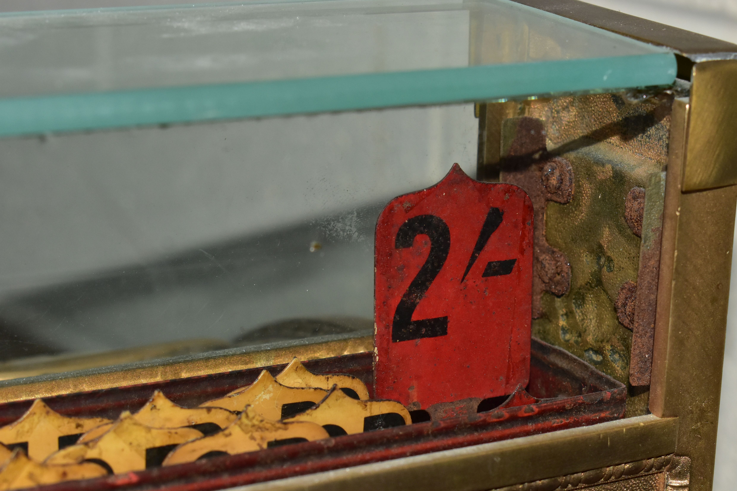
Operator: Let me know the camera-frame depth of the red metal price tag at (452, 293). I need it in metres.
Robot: 0.314
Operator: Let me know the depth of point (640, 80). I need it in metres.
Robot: 0.282
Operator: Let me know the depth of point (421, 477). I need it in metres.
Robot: 0.282
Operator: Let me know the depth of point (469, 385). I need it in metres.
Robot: 0.323
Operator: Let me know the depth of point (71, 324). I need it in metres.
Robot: 0.329
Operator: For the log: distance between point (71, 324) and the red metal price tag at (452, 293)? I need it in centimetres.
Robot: 8.5
